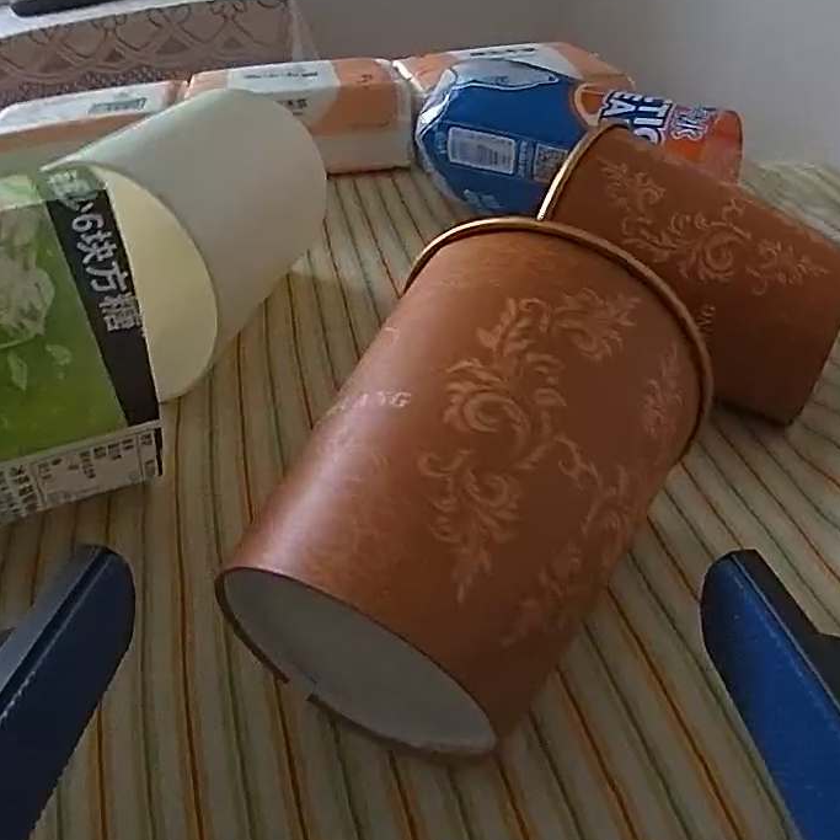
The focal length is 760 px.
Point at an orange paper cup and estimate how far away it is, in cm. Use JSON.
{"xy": [421, 570], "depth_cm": 9.9}
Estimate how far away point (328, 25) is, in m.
1.630
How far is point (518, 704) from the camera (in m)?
0.104
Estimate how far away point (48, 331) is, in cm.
13.4
